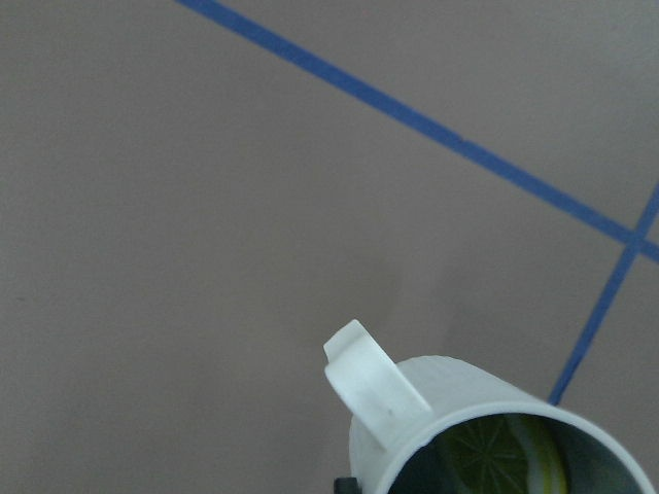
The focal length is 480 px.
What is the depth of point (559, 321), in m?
0.300
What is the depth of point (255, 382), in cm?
27.8
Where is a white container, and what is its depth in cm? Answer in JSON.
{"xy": [404, 403], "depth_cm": 17.4}
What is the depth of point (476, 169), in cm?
28.4
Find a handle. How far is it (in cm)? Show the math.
Pixel: (362, 375)
Endpoints: (346, 404), (394, 363)
Apparent span = sqrt((394 - 346)^2 + (404 - 363)^2) = 63 px
Actual span ≈ 2.3 cm
Distance from the camera = focal length * actual span / apparent span = 480 * 2.3 / 63 = 17.5 cm
